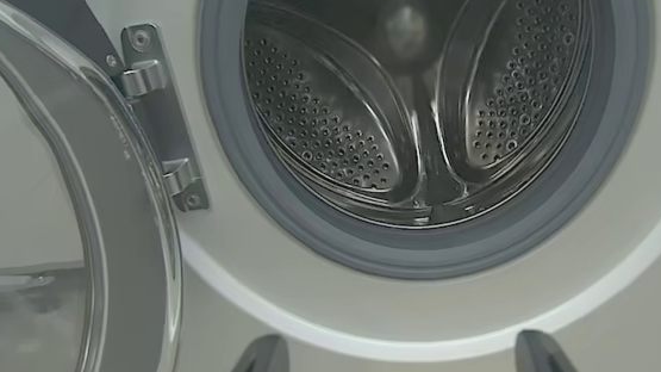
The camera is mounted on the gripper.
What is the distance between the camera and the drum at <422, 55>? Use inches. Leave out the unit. 31.2
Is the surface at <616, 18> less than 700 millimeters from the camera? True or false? true
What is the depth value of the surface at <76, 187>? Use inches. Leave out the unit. 13.3
